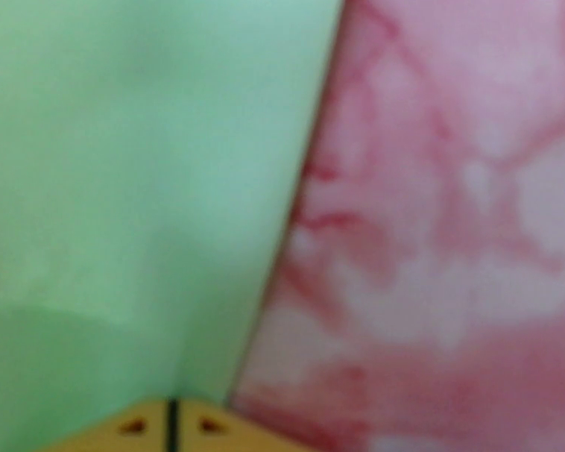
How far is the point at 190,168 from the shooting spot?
77mm

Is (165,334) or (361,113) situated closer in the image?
(361,113)

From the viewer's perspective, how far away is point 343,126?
66 millimetres

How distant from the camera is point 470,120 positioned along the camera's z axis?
56mm

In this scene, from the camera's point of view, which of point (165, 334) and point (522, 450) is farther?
point (165, 334)

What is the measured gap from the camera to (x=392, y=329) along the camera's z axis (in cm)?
6.8

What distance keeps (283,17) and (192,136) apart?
0.023 m

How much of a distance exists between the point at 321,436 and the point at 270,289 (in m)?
0.028

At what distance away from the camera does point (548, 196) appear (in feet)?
0.174

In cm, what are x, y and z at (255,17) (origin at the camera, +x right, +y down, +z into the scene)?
(-0.3, -2.9, 6.7)

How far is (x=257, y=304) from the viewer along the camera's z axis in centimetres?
8.0

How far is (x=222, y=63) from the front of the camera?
0.070m

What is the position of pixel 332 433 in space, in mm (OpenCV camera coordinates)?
(10, 34, 78)

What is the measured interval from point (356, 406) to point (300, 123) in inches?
1.72

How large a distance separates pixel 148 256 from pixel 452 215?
5.0 cm

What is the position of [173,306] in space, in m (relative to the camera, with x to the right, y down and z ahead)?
(-0.019, 0.014, 0.085)

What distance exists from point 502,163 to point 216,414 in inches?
2.43

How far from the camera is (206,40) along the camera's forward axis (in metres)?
0.070

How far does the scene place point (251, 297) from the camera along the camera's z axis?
3.14 inches
